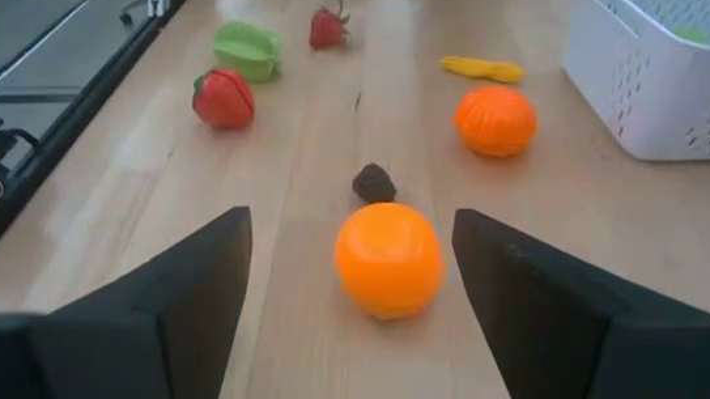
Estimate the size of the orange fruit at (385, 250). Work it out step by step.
Physical size ≈ 5.3 cm
Endpoints: (374, 205), (402, 316)
Size in pixels = √((402 - 374)² + (316 - 205)²) = 114 px
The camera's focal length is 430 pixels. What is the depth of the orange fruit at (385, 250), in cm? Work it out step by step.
Depth = focal length × physical size / size in pixels = 430 × 5.3 / 114 = 20.0 cm
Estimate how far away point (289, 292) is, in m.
0.230
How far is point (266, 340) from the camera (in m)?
0.211
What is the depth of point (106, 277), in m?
0.246
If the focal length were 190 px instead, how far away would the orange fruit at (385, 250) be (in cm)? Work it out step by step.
Depth = focal length × physical size / size in pixels = 190 × 5.3 / 114 = 8.8 cm
